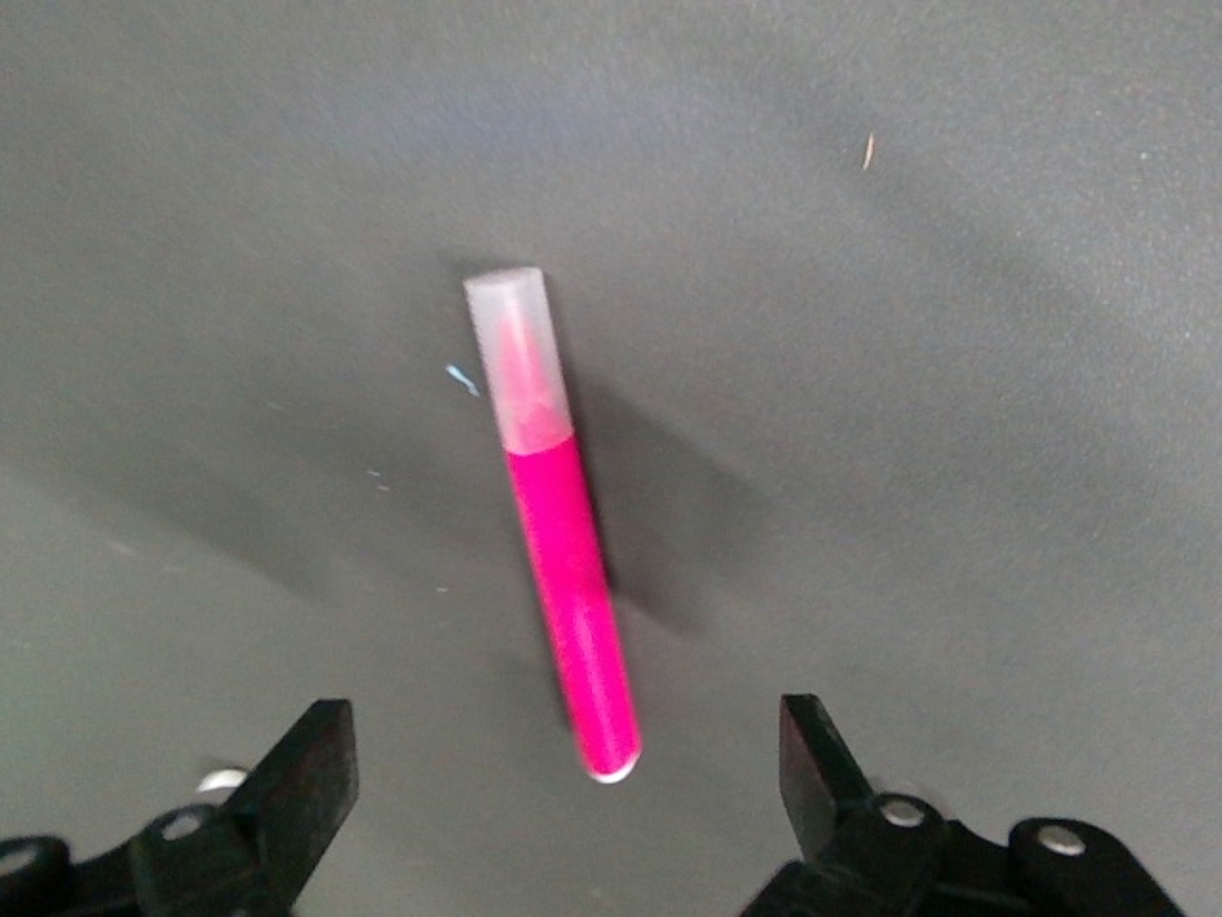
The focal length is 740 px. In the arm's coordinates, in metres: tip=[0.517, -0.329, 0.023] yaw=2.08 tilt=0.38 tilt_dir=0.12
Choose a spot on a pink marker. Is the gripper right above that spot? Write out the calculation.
Pink marker: pixel (510, 316)
Where the gripper would land: (588, 680)
Gap right in the picture ≈ -0.012 m
Gap up in the picture ≈ 0.091 m
Picture right, in the arm's axes = (cos(yaw), sin(yaw)) = (cos(2.08), sin(2.08)) = (-0.487, 0.873)
Picture up, in the arm's axes = (-sin(yaw), cos(yaw)) = (-0.873, -0.487)
Move = gap right · picture right + gap up · picture up = -0.012 · (-0.487, 0.873) + 0.091 · (-0.873, -0.487) = (-0.074, -0.055) m
New position = tip + move = (0.517, -0.329) + (-0.074, -0.055) = (0.443, -0.384) m
Distance to move = √((-0.074)² + (-0.055)²) = 0.092 m
Lined up (within 0.02 m)? 0.092 ≥ 0.02, so no
